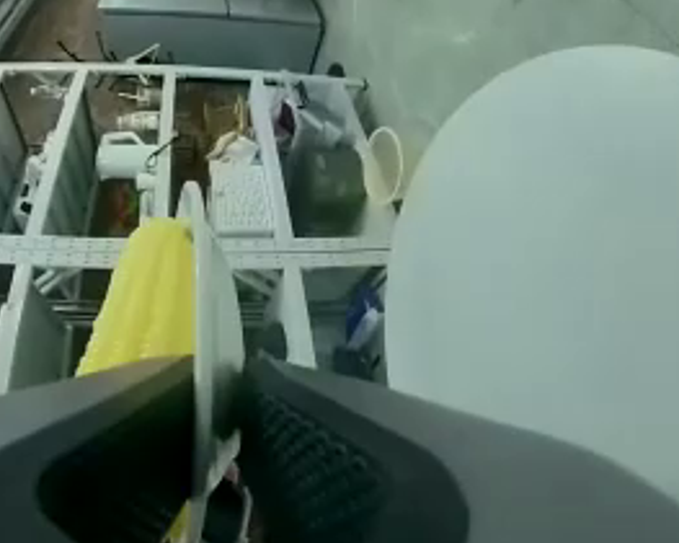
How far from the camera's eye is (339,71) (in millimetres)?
2078

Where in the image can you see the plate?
(202, 293)

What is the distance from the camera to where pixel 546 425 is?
0.32 metres

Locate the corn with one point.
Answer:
(140, 298)

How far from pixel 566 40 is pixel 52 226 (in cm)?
166.1

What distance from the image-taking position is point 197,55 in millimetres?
2076

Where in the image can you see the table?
[636,267]

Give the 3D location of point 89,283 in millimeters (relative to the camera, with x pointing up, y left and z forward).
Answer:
(-99, 1089, 1522)

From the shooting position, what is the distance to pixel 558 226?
29.6cm

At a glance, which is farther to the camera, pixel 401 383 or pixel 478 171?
pixel 401 383

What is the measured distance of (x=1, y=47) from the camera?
1.86m

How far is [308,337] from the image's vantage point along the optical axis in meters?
1.16

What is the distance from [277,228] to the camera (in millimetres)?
1270

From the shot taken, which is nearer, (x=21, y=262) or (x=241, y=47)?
(x=21, y=262)

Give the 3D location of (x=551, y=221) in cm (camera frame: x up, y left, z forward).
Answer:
(3.3, -16.5, 30.3)

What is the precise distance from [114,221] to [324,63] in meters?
1.61

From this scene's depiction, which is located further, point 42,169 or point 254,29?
point 254,29

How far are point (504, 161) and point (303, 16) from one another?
2337mm

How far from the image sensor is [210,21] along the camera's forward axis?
75.62 inches

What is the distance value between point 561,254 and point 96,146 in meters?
2.08
